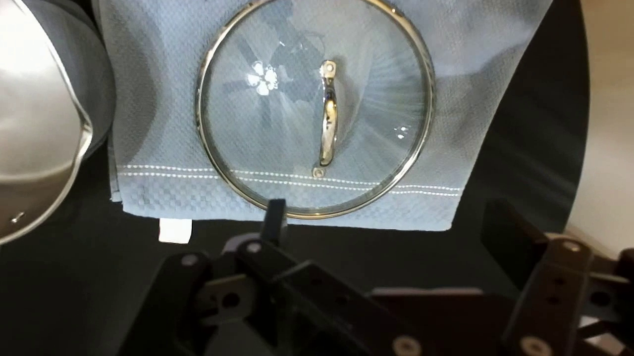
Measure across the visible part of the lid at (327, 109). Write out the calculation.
True size ≈ 25.7 cm
Edges: (196, 109), (432, 109)
Apparent size = 432 - 196 = 236 px
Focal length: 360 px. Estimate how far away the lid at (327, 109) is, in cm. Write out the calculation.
Distance from the camera = focal length * true size / apparent size = 360 * 25.7 / 236 = 39.2 cm
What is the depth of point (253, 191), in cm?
42.5
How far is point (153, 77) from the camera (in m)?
0.356
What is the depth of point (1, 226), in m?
0.308
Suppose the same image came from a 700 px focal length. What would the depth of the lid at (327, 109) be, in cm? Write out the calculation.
Distance from the camera = focal length * true size / apparent size = 700 * 25.7 / 236 = 76.2 cm
